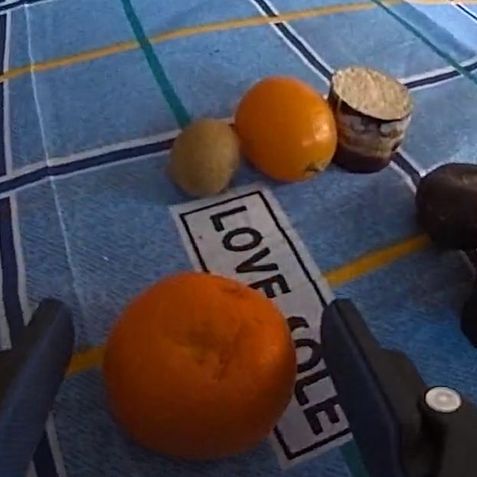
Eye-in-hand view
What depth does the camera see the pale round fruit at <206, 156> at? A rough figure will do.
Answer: approx. 6in
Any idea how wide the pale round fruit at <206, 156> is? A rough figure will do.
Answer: approx. 1in
